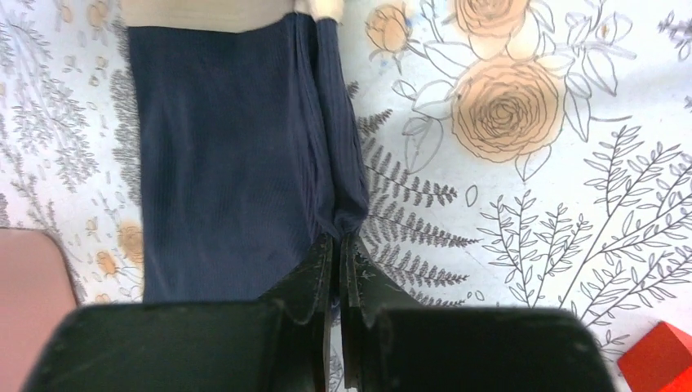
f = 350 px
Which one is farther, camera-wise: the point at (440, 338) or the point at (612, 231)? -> point at (612, 231)
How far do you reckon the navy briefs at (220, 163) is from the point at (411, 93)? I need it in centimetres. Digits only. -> 10.4
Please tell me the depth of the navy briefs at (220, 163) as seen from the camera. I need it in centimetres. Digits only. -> 18.5
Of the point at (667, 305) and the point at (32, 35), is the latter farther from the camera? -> Yes.
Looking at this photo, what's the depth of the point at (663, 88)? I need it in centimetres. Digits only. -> 11.6
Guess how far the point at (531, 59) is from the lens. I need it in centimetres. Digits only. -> 12.8
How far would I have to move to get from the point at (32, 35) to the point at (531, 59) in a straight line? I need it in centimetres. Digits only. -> 29.3
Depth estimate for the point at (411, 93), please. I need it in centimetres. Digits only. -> 14.7
